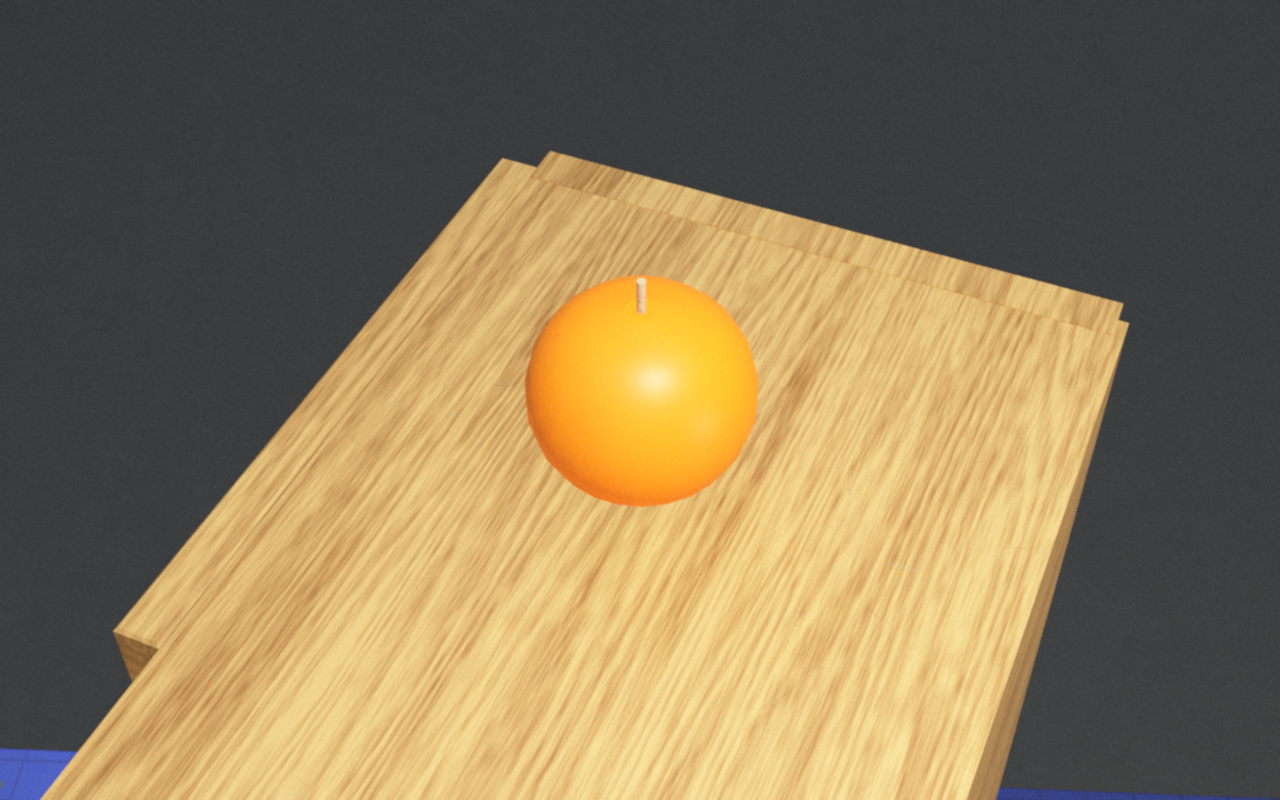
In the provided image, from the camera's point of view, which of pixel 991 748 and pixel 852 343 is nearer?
pixel 991 748

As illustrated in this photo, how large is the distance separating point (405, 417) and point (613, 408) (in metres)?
0.09

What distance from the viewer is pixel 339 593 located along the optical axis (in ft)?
1.44

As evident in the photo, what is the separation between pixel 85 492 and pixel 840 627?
5.871ft

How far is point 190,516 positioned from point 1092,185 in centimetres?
139.5

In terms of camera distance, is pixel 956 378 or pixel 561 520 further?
pixel 956 378

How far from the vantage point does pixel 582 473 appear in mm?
433

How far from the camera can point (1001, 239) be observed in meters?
2.40

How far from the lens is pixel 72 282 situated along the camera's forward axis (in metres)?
2.34

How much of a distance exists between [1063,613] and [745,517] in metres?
1.55

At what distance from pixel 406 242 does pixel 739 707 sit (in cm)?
204.3

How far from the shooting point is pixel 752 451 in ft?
1.56

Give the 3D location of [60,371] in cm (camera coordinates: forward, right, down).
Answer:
(221.1, -77.4, -3.8)

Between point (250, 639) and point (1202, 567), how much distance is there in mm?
1728

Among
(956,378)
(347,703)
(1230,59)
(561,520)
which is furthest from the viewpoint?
(1230,59)

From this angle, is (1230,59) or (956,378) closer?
(956,378)

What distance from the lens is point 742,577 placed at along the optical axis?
442 millimetres

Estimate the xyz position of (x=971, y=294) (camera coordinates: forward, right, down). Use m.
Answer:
(0.522, 0.104, -0.033)

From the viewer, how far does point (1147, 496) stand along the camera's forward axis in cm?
204.9

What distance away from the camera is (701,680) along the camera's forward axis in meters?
0.42

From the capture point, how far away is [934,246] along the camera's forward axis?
239.1 cm

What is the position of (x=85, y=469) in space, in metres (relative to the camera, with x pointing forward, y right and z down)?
(2.085, -0.698, 0.087)

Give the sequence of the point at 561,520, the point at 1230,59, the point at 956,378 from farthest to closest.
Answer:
the point at 1230,59 → the point at 956,378 → the point at 561,520
